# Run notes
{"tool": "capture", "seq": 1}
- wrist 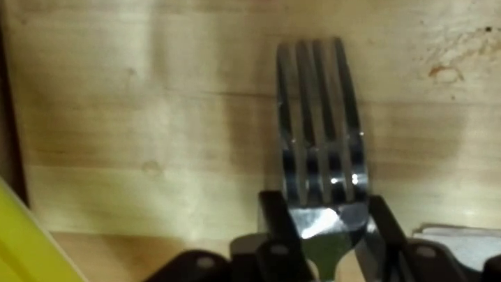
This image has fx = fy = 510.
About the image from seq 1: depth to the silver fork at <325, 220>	16 centimeters.
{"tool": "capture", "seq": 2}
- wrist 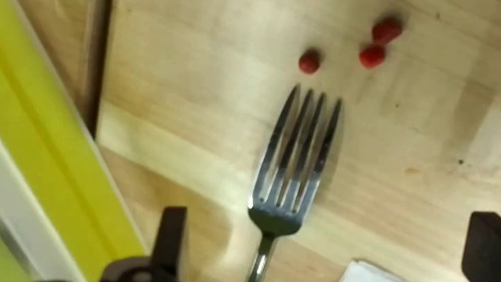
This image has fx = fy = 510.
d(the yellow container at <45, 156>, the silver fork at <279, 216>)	10 centimeters.
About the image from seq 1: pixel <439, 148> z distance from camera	17 centimeters.
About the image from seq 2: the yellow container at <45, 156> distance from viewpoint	21 centimeters.
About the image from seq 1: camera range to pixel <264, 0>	16 centimeters.
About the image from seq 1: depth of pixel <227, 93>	17 centimeters.
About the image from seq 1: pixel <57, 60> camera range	17 centimeters.
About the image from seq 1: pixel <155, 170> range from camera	18 centimeters.
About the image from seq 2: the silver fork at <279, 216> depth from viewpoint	23 centimeters.
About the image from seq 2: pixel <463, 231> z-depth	21 centimeters.
